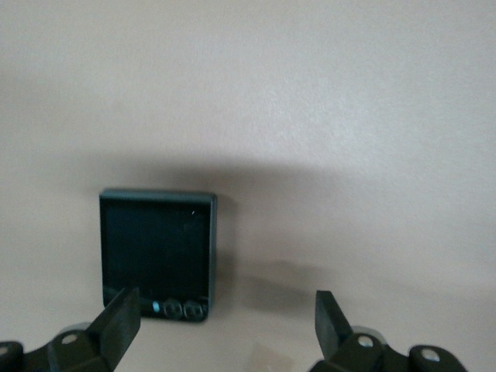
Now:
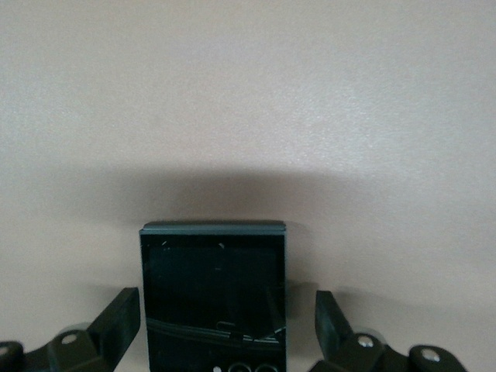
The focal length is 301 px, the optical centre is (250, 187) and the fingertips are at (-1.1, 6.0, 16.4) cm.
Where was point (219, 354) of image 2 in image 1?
[158, 292]
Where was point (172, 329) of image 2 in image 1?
[121, 274]
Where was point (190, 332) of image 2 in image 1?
[134, 275]
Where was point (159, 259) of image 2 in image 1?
[112, 217]
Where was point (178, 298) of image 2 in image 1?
[126, 248]
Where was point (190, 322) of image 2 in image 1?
[134, 267]
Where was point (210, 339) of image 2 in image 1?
[151, 282]
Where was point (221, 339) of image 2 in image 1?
[159, 281]
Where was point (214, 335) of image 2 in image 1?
[154, 279]
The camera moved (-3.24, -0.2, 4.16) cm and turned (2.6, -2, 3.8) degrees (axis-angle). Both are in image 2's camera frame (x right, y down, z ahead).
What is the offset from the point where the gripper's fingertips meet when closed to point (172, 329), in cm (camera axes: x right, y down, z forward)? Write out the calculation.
Same point in image 1: (121, 274)
Lens distortion: small
Without the rotation = (121, 274) rotated by (-2.6, 2, -3.8) degrees = (138, 296)
Disparity in x = 138 - 172 = -34 px
Pixels from centre = 138 - 250 = -112 px
Depth = (focal length * move right - pixels from centre * move ahead) / disparity = (301 * (-3.24) - (-112) * 4.16) / (-34) = (-975.24 - (-465.92)) / (-34) = -509.32 / (-34) = 15.0 cm
Right of the camera = (x - centre x) * depth / focal length = (172 - 250) * 15.0 / 301 = -3.9 cm
Down from the camera = (y - centre y) * depth / focal length = (329 - 187) * 15.0 / 301 = 7.1 cm
From the fingertips = (right, down, depth) - fingertips = (-3.9, 7.1, 15.0) - (-1.1, 6.0, 16.4) = (-2.8, 1.1, -1.4) cm
Between the fingers? maybe
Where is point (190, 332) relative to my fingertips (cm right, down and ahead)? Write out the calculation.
Same point in image 1: (134, 275)
Lens distortion: small
Without the rotation = (134, 275) rotated by (-2.6, 2, -3.8) degrees = (151, 296)
Disparity in x = 151 - 190 = -39 px
Pixels from centre = 151 - 250 = -99 px
Depth = (focal length * move right - pixels from centre * move ahead) / disparity = (301 * (-3.24) - (-99) * 4.16) / (-39) = (-975.24 - (-411.84)) / (-39) = -563.4 / (-39) = 14.4 cm
Right of the camera = (x - centre x) * depth / focal length = (190 - 250) * 14.4 / 301 = -2.9 cm
Down from the camera = (y - centre y) * depth / focal length = (332 - 187) * 14.4 / 301 = 6.9 cm
From the fingertips = (right, down, depth) - fingertips = (-2.9, 6.9, 14.4) - (-1.1, 6.0, 16.4) = (-1.8, 0.9, -2.0) cm
Between the fingers? yes
